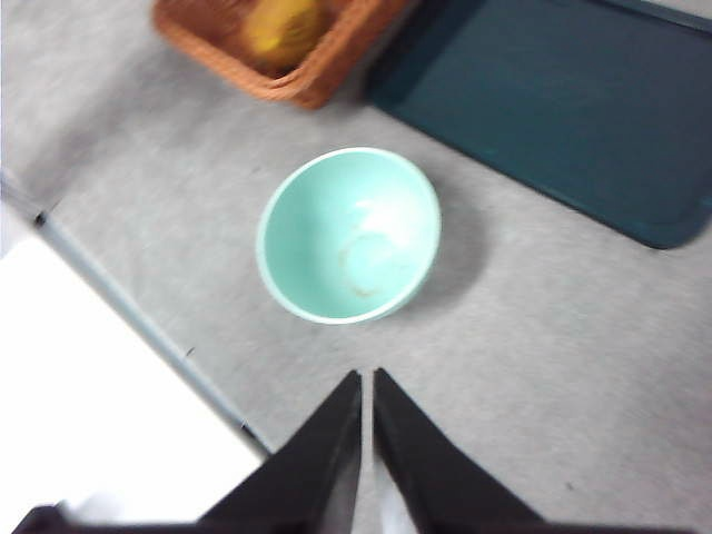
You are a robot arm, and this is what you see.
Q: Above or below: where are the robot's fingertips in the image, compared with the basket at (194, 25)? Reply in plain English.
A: The robot's fingertips appear below the basket at (194, 25) in the image.
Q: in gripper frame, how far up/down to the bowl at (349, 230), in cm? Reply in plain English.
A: The up/down offset of the bowl at (349, 230) from the tool axis, in the tool frame, is 3.8cm down.
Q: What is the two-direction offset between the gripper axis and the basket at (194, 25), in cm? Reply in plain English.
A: Centering the claw on the basket means moving it 15.4cm left and 11.0cm up.
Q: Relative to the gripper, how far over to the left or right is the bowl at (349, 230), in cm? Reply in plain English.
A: I need to move sideways to line up with the bowl, and the move is 1.2cm left.
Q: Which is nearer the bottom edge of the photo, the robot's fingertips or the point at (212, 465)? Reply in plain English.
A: The point at (212, 465) is closer to the bottom edge than the robot's fingertips.
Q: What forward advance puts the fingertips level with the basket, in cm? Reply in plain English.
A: The forward offset of the basket from the gripper's fingertips along the gripper's axis is 39.9cm.
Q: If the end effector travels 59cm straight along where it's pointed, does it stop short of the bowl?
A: Nope.
